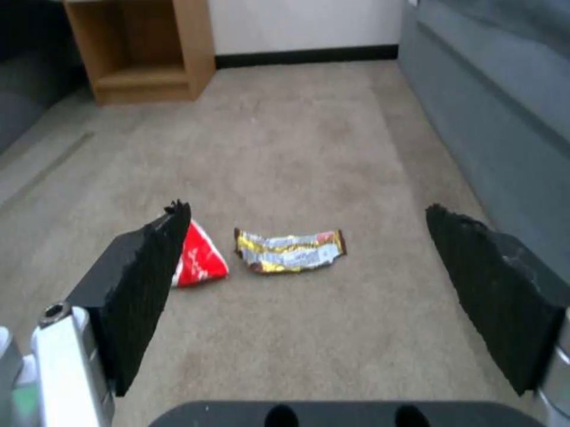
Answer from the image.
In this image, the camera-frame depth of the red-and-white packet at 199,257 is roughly fifty centimetres.
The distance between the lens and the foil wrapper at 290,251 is fifty-two centimetres.
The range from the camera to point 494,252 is nine centimetres.
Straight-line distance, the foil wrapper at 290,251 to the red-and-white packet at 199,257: sixteen centimetres.
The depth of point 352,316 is forty-three centimetres.
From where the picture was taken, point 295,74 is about one hundred twenty-two centimetres away.
